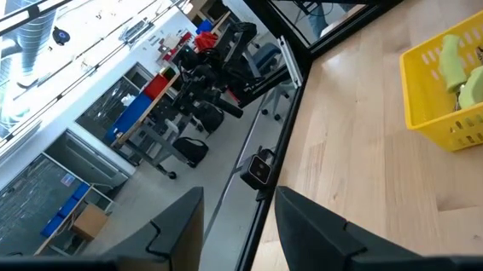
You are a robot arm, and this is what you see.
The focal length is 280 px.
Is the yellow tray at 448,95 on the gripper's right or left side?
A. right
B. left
A.
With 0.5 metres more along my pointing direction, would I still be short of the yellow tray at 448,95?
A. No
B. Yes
A.
